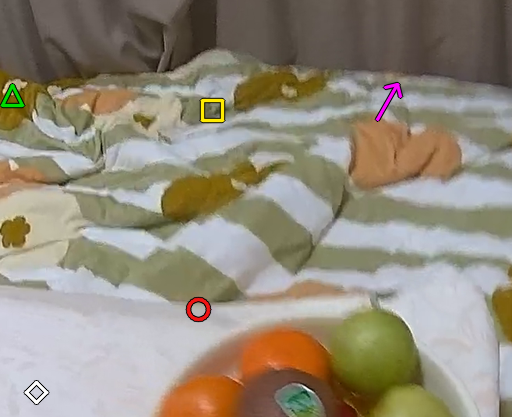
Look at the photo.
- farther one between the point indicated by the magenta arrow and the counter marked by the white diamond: the point indicated by the magenta arrow
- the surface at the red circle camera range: 399 mm
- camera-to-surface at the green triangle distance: 1120 mm
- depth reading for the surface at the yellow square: 1126 mm
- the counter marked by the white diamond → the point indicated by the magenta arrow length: 1081 mm
